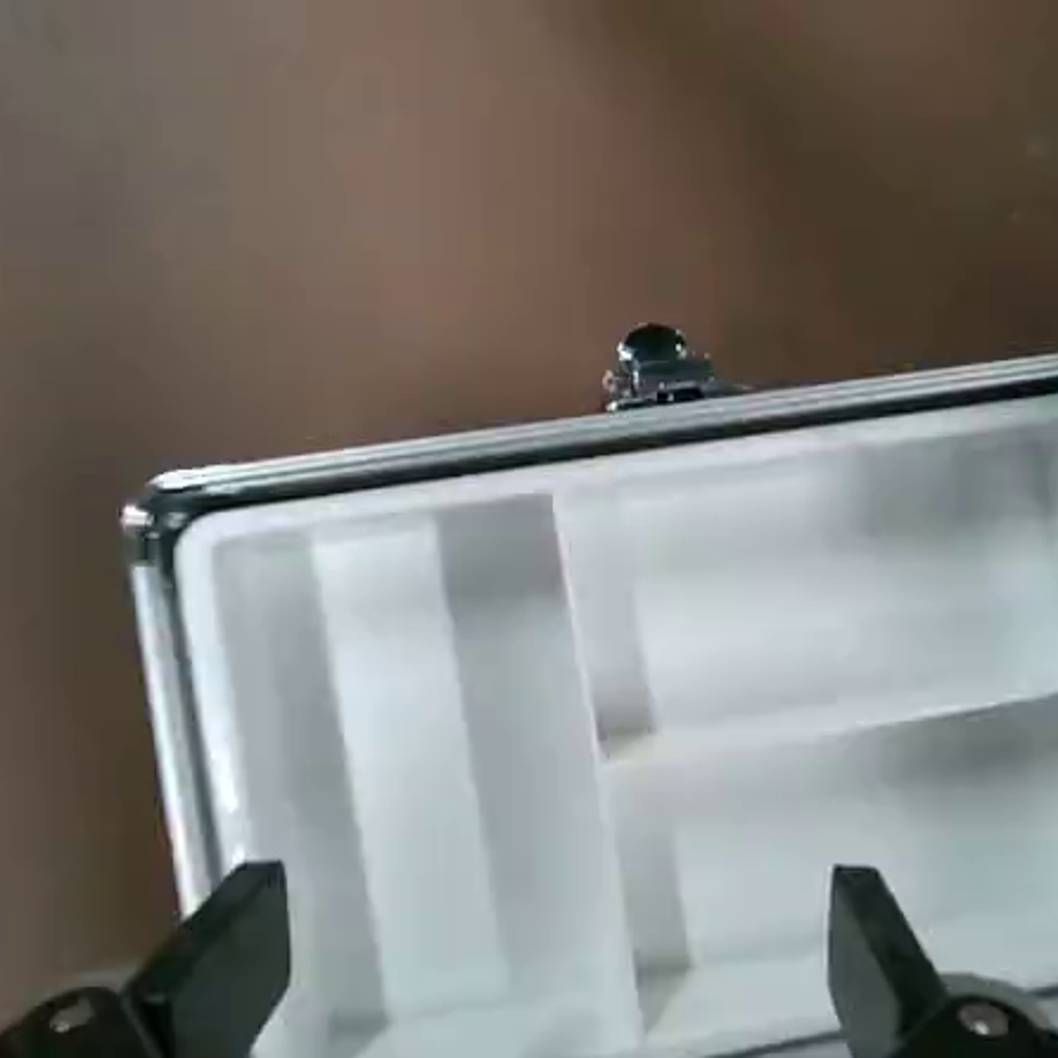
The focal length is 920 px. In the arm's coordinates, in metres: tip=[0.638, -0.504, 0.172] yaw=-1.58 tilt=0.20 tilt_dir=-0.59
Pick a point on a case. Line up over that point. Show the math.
Case: at (558, 700)
Going straight down, the gripper lands at: (552, 790)
Error right in the picture: about 0.002 m
Error up in the picture: about 0.023 m
Picture right, in the arm's axes = (cos(yaw), sin(yaw)) = (cos(-1.58), sin(-1.58)) = (-0.009, -1.000)
Picture up, in the arm's axes = (-sin(yaw), cos(yaw)) = (1.000, -0.009)
Move = error right * picture right + error up * picture up = 0.002 * (-0.009, -1.000) + 0.023 * (1.000, -0.009) = (0.023, -0.002) m
Target = tip + move = (0.638, -0.504) + (0.023, -0.002) = (0.661, -0.506) m
Length of the move = sqrt(0.023^2 + (-0.002)^2) = 0.023 m
Lined up to begin with (within 0.02 m)? 0.023 >= 0.02, so no
